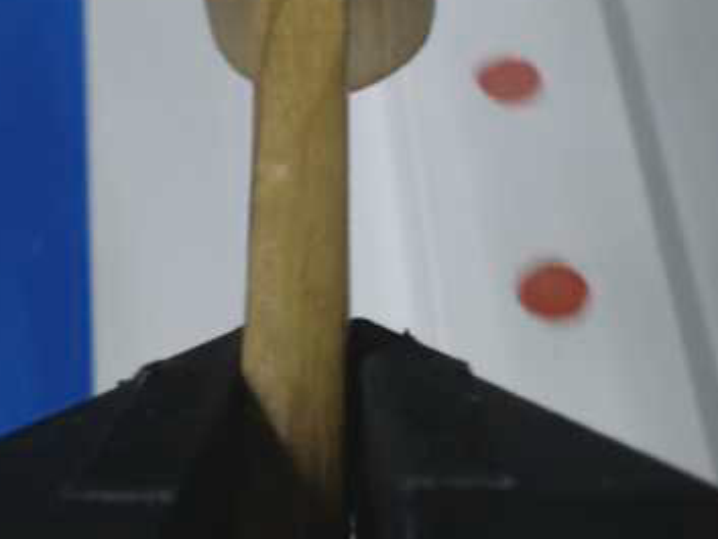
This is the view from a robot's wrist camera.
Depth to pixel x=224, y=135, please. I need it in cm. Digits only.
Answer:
35.0
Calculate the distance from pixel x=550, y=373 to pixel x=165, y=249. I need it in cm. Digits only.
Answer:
10.3
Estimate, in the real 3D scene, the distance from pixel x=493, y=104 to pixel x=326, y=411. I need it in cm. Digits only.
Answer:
23.4
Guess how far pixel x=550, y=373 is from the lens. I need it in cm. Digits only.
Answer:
30.9
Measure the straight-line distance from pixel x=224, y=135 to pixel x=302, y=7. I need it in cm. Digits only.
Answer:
21.4
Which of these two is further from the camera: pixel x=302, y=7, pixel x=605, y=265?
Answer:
pixel x=605, y=265
